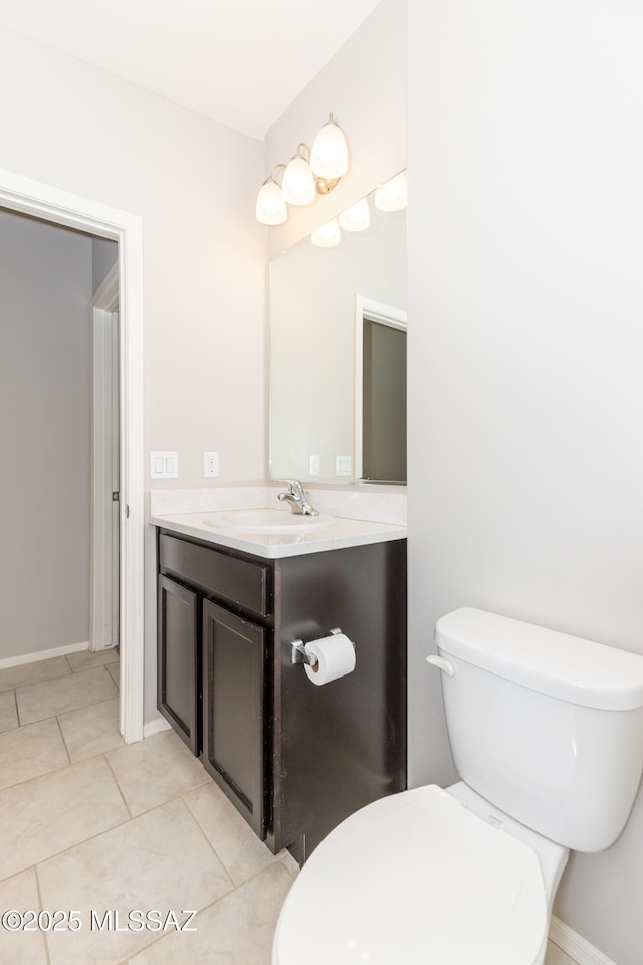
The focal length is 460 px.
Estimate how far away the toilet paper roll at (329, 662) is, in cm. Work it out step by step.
Edges: (304, 669), (354, 646)
Actual span ≈ 12.8 cm
Span in the image = √((354 - 304)² + (669 - 646)²) = 55 px
Depth = focal length × actual span / span in the image = 460 × 12.8 / 55 = 107.1 cm
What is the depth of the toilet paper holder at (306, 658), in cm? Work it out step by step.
Edges: (291, 648), (340, 634)
Actual span ≈ 12.3 cm
Span in the image = √((340 - 291)² + (648 - 634)²) = 51 px
Depth = focal length × actual span / span in the image = 460 × 12.3 / 51 = 110.9 cm
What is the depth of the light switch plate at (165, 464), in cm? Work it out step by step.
Edges: (149, 466), (178, 466)
Actual span ≈ 11.3 cm
Span in the image = 178 - 149 = 29 px
Depth = focal length × actual span / span in the image = 460 × 11.3 / 29 = 179.2 cm
